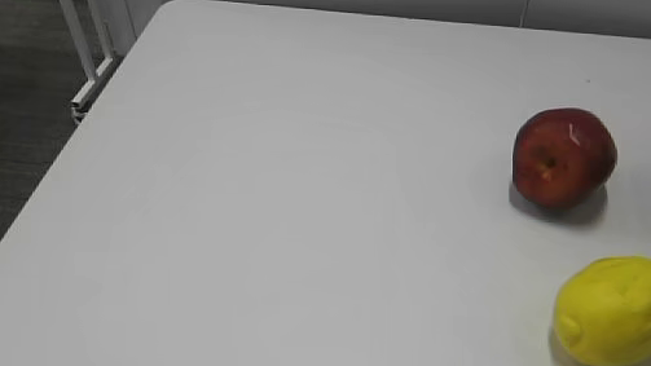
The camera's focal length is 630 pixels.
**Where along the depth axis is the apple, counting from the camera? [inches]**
Estimated at 16.4 inches.

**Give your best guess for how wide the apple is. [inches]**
About 2.6 inches.

